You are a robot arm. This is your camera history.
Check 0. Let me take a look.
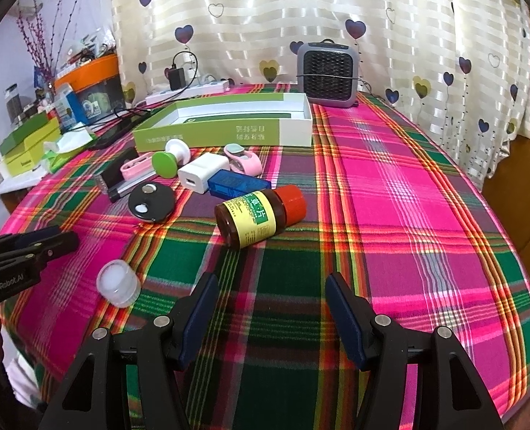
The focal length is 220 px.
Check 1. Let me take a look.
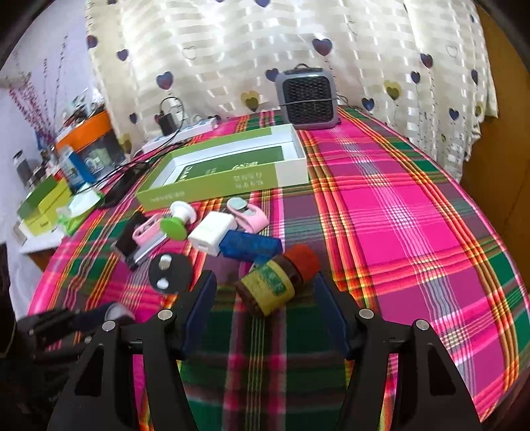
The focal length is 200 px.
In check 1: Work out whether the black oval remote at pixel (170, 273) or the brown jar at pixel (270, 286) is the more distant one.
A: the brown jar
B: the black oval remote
B
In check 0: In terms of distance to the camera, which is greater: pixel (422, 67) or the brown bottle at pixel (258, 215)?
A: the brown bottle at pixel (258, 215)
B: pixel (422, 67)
B
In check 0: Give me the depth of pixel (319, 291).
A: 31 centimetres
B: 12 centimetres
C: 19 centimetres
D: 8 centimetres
B
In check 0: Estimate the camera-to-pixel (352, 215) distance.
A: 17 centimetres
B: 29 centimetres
A
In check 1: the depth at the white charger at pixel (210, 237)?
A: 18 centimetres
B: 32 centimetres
A
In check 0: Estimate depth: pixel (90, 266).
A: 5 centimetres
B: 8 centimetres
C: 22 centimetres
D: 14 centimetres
D
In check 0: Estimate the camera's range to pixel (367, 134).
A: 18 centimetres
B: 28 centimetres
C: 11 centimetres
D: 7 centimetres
B
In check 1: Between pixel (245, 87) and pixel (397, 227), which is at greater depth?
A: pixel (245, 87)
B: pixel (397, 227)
A
